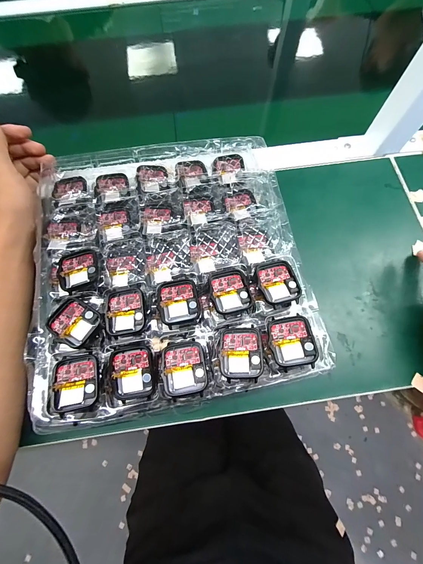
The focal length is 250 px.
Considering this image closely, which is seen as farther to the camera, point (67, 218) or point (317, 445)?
point (317, 445)

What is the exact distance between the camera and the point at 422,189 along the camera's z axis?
34.5cm

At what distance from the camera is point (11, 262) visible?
0.272 meters

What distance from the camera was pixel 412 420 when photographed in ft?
2.988

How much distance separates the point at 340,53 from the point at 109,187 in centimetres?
189.3

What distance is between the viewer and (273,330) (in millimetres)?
233

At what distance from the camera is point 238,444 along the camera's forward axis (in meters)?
0.468

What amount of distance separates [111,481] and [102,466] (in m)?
0.053

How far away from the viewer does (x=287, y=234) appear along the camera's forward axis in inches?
10.74

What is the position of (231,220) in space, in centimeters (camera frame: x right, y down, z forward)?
(2.2, -6.8, 28.0)

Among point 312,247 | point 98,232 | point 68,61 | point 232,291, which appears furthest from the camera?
point 68,61

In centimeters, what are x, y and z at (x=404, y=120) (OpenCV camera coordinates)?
(24.1, -20.2, 31.6)

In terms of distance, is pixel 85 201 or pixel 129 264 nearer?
pixel 129 264

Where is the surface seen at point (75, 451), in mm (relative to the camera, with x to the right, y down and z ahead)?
(-451, 562, 837)

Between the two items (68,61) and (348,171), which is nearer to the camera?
(348,171)

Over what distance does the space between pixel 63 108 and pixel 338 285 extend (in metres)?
1.092

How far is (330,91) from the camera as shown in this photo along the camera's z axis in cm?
159.0

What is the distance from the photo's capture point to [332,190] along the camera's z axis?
1.147 feet

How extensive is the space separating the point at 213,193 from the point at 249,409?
9.50 inches

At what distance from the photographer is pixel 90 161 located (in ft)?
0.985

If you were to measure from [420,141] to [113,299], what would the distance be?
1.562 ft

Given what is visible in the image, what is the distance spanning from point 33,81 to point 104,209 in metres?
0.902

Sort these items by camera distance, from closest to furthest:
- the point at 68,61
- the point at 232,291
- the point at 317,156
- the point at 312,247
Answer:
the point at 232,291, the point at 312,247, the point at 317,156, the point at 68,61
